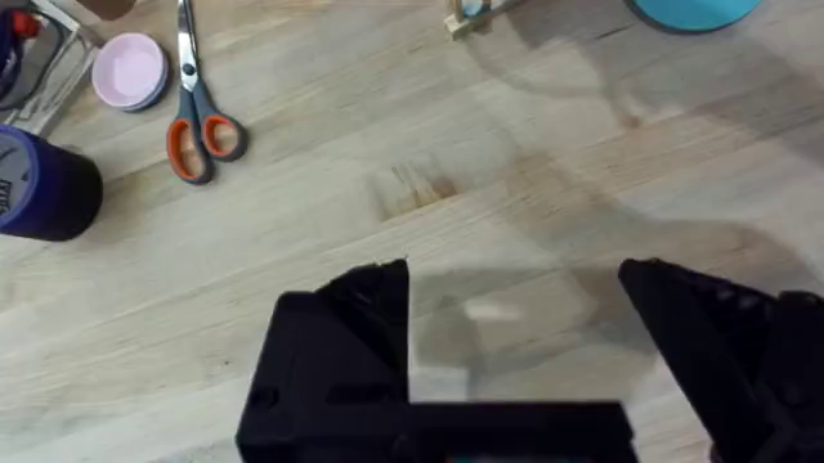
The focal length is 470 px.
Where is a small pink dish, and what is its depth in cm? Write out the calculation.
Pixel: (130, 70)
Opposite edges: (130, 32), (130, 111)
Apparent span = 111 - 32 = 79 px
True span ≈ 8.4 cm
Distance = focal length · true span / apparent span = 470 · 8.4 / 79 = 50.0 cm
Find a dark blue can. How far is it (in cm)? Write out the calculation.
Pixel: (45, 187)
Opposite edges: (51, 144), (51, 241)
Apparent span = 241 - 144 = 97 px
True span ≈ 9.1 cm
Distance = focal length · true span / apparent span = 470 · 9.1 / 97 = 44.1 cm
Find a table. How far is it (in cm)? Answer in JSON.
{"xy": [515, 193], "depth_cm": 40.6}
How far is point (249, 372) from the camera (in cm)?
42.2
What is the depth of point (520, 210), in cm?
40.4
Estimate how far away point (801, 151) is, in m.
0.37
